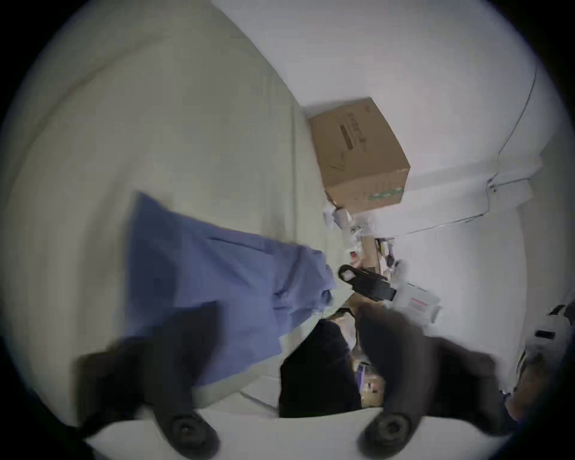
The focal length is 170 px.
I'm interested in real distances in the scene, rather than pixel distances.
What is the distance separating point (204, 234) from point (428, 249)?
384.4 centimetres

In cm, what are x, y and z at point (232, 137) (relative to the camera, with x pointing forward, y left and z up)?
(26.6, 9.9, 16.8)

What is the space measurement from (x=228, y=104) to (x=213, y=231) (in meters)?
0.26

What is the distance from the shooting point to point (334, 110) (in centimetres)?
97.6

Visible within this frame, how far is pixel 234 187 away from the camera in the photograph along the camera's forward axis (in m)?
0.25

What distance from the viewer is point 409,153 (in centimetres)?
138.6

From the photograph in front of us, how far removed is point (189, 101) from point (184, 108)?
0.02 m

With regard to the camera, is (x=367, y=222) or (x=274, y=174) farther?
(x=367, y=222)

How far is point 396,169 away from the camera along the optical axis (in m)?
0.73

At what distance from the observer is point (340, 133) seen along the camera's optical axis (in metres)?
0.93

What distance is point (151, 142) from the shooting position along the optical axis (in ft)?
0.44

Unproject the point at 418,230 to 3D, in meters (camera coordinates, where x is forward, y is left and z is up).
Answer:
(2.669, -2.523, 0.007)

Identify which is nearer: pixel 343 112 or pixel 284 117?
pixel 284 117

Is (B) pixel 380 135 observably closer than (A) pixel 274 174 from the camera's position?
No

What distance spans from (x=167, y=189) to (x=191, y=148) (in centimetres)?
7.2

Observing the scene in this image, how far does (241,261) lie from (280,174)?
273 mm

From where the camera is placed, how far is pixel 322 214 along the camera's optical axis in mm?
705

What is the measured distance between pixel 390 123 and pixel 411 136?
0.33 metres

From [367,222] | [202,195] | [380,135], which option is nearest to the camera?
[202,195]

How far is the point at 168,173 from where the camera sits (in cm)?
15.4

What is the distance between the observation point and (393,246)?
297.0cm

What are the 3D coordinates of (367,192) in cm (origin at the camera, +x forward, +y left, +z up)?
(96.7, -49.4, 23.6)

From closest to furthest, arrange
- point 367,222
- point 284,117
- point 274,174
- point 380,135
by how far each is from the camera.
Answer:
point 274,174 < point 284,117 < point 380,135 < point 367,222
